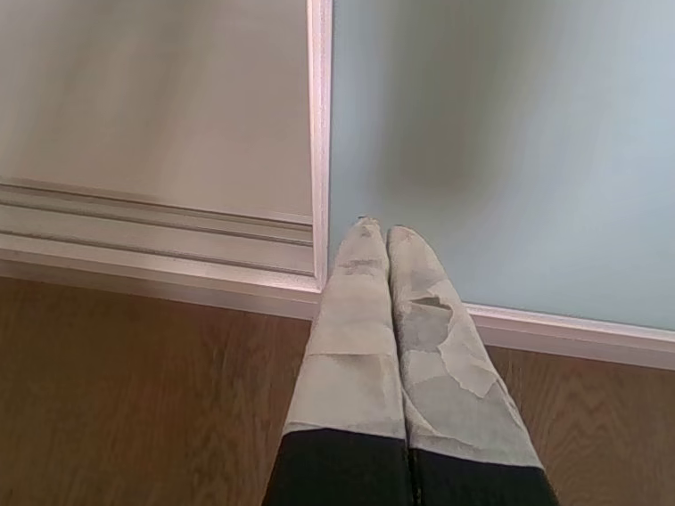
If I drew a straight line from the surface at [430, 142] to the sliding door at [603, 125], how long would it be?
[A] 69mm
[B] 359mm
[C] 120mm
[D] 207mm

[C]

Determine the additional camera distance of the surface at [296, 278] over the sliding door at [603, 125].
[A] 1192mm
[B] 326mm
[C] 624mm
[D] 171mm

[B]

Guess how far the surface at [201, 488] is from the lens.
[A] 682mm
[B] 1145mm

[A]

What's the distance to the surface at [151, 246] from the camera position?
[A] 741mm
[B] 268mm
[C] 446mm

[A]

